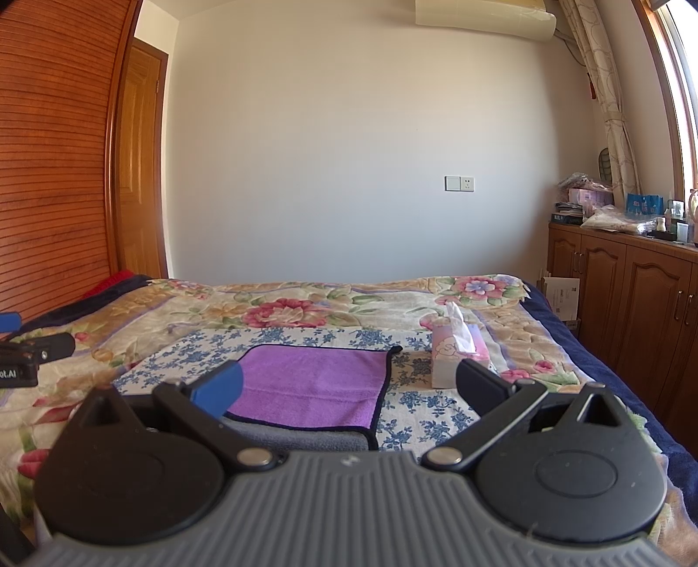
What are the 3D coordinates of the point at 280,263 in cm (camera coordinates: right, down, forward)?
(-42.8, -13.8, 194.2)

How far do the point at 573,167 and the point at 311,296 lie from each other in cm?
175.7

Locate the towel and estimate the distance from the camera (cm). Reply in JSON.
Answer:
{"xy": [314, 382], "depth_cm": 49.6}

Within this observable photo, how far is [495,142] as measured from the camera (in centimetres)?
160.5

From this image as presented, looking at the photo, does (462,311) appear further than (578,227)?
No

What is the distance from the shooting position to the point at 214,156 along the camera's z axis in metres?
1.816

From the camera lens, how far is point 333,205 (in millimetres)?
1817

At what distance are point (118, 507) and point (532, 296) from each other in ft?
3.613

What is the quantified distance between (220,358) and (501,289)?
87.0 centimetres

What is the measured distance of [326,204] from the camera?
1.820 metres

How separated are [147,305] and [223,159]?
1284 mm

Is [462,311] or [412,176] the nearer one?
[462,311]

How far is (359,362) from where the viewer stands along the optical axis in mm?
567

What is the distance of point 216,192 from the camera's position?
1.876 metres

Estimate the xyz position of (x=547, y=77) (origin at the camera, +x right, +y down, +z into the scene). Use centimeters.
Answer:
(123.3, -130.7, 142.9)

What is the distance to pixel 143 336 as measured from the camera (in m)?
0.721

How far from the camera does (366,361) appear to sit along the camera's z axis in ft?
1.871

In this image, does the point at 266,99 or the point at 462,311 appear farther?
the point at 266,99
